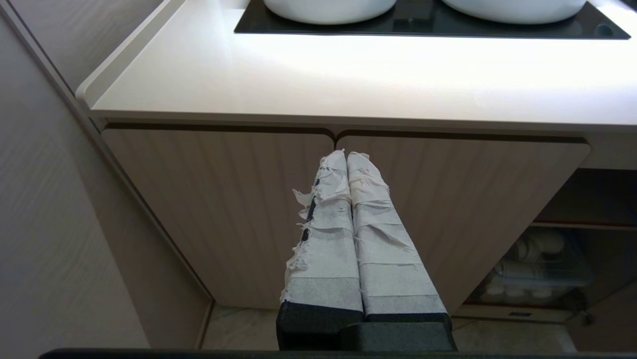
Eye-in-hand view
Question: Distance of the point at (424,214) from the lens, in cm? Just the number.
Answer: 69.0

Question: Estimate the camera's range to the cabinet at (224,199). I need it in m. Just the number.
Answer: 0.700

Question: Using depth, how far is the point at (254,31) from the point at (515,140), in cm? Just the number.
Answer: 57.2

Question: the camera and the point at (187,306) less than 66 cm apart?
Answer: No.

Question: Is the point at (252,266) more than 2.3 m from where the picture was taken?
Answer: No.

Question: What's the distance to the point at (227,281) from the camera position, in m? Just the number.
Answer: 1.073

